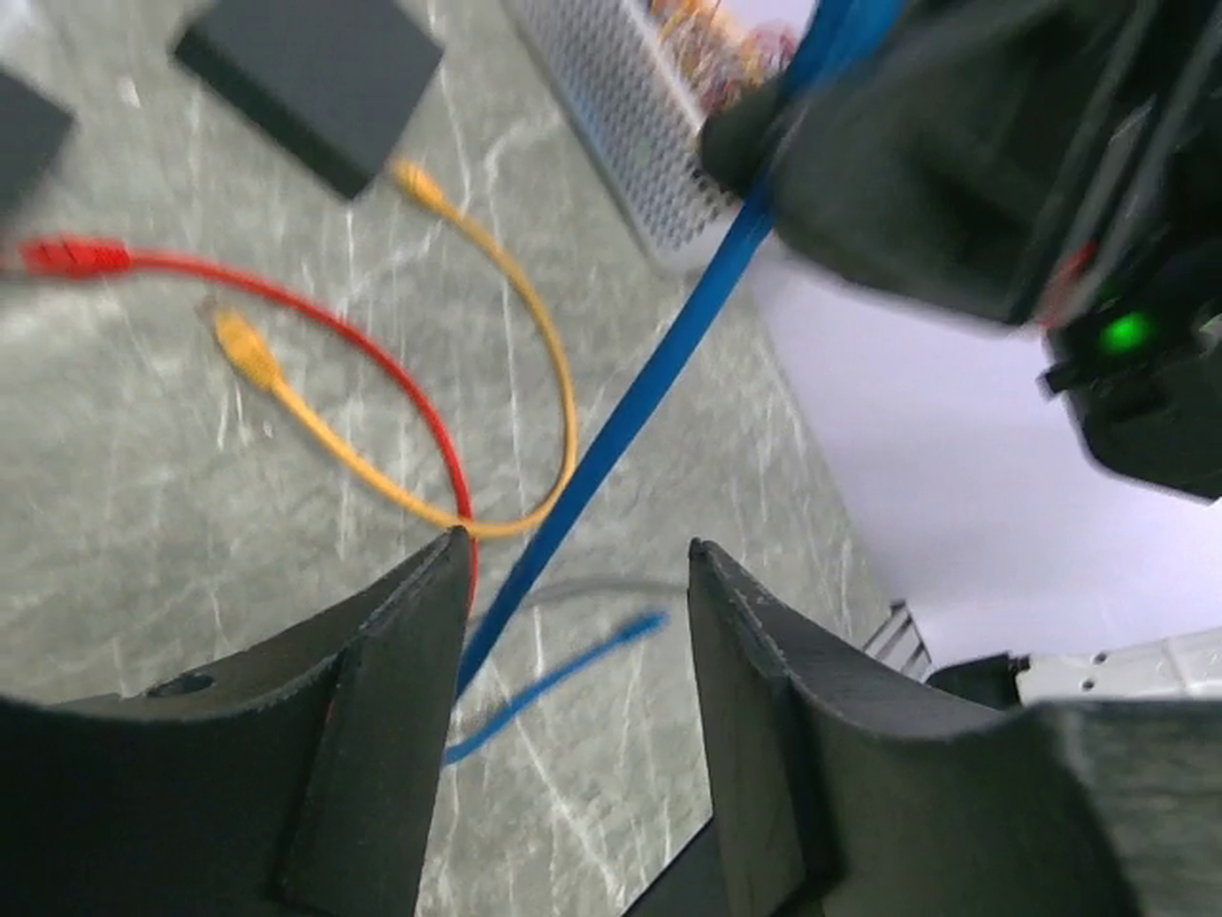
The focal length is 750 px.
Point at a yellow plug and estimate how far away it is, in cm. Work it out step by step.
Pixel: (239, 339)
Edges: (219, 308), (270, 386)
Apparent size = sqrt((270 - 219)^2 + (386 - 308)^2) = 93 px
Physical size ≈ 3.9 cm
Distance from the camera = focal length * physical size / apparent size = 750 * 3.9 / 93 = 31.5 cm
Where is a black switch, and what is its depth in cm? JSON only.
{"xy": [329, 75], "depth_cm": 37.5}
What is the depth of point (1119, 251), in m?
0.169
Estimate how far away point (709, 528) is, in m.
0.541
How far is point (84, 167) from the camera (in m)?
0.286
